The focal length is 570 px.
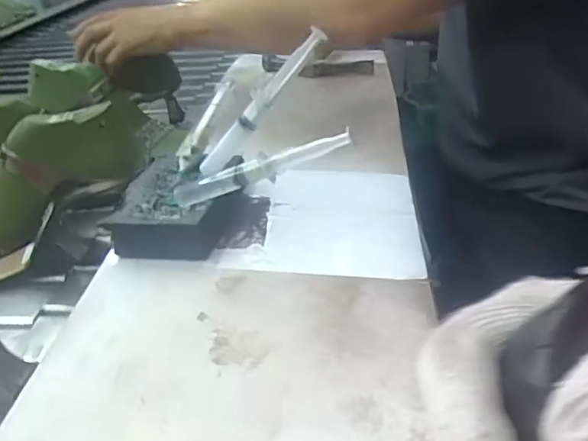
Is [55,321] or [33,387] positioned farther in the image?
[55,321]

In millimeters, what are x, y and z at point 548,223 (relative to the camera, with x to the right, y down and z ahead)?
(357, 4, 799)

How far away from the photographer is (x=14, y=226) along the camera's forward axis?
55.7 cm

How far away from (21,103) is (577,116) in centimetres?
68.9

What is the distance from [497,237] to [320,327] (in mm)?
578

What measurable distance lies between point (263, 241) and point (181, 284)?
81 millimetres

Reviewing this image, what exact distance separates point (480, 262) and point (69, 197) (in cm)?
61.3

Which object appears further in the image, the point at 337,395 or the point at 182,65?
the point at 182,65

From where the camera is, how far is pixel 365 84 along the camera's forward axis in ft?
2.562

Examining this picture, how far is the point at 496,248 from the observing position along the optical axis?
865mm

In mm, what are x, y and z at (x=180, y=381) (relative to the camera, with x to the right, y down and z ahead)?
(-67, 95, 335)

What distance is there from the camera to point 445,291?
91.4 cm

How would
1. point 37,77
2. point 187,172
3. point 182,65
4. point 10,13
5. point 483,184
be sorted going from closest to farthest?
point 187,172, point 37,77, point 483,184, point 182,65, point 10,13

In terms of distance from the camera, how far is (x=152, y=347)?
363 millimetres

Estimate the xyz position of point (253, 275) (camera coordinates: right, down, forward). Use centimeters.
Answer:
(-3.0, 4.1, 42.0)

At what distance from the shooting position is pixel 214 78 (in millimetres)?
1091

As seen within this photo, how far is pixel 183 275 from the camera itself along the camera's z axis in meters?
0.427

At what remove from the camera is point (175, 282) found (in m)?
0.420

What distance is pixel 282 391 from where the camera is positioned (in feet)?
1.057

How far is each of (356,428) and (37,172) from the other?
40.5cm

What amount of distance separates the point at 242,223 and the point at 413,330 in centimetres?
18.4

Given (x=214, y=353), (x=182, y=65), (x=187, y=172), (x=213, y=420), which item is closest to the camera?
(x=213, y=420)

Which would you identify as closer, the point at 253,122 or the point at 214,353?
the point at 214,353
